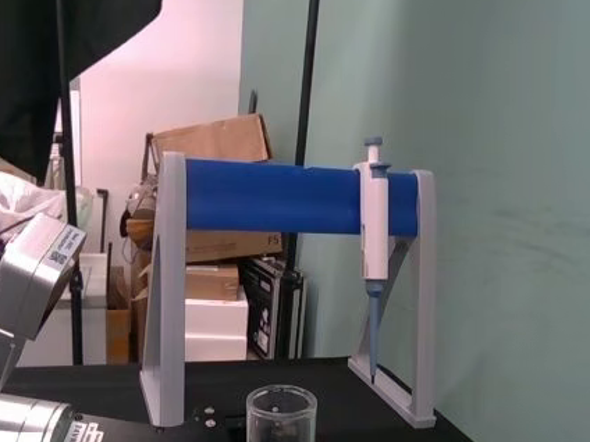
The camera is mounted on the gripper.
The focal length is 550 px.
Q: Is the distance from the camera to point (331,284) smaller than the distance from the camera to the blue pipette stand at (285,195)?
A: No
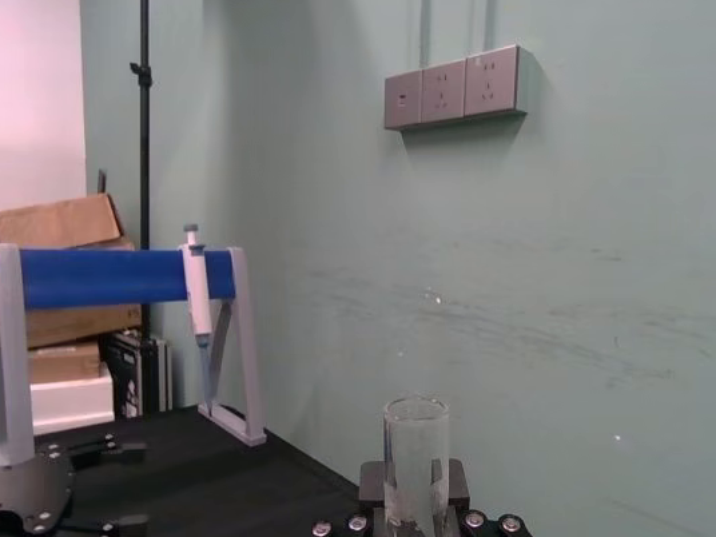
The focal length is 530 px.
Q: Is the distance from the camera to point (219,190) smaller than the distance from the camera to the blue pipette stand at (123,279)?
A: No
